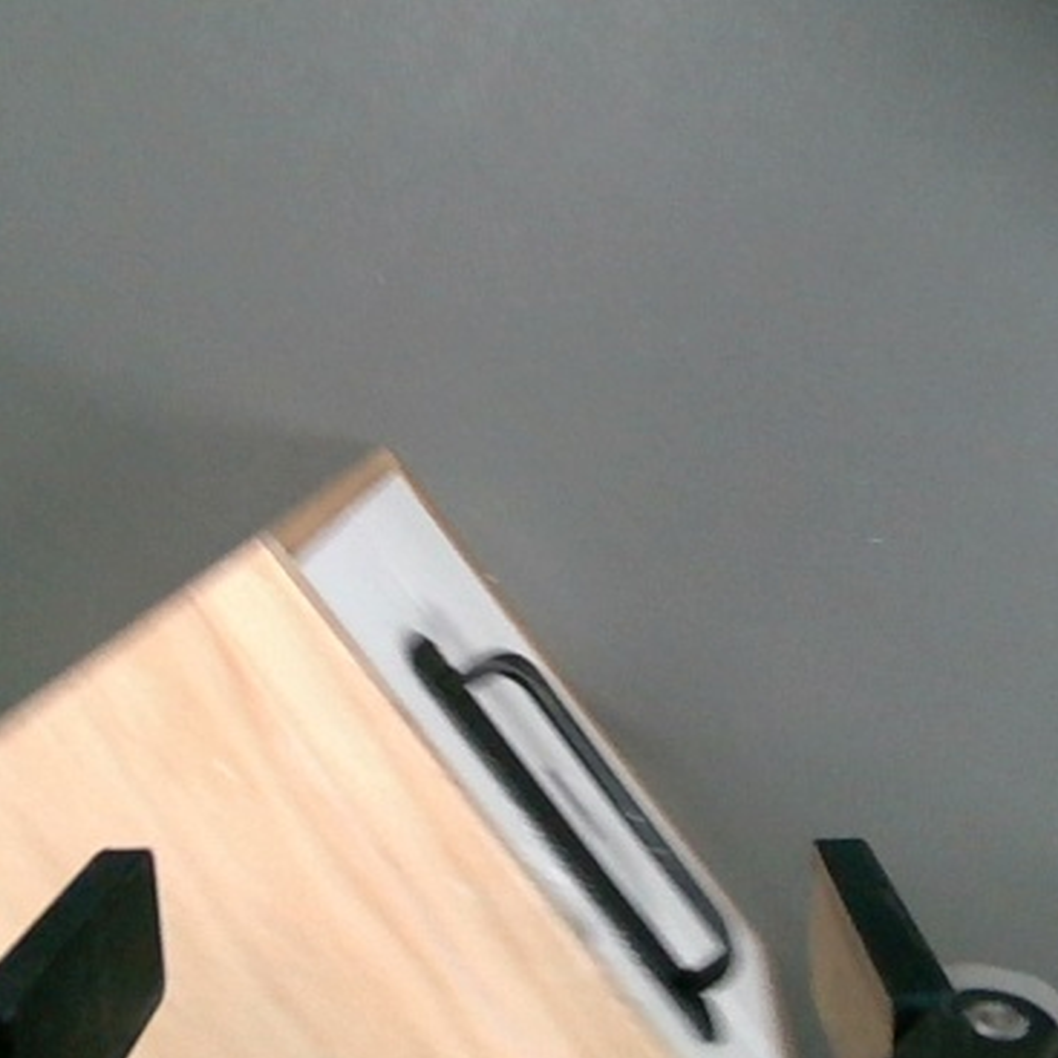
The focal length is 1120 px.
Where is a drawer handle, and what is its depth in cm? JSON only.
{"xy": [451, 684], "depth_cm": 42.7}
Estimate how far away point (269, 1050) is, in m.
0.406
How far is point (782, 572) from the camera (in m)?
0.580
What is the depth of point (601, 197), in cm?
54.9
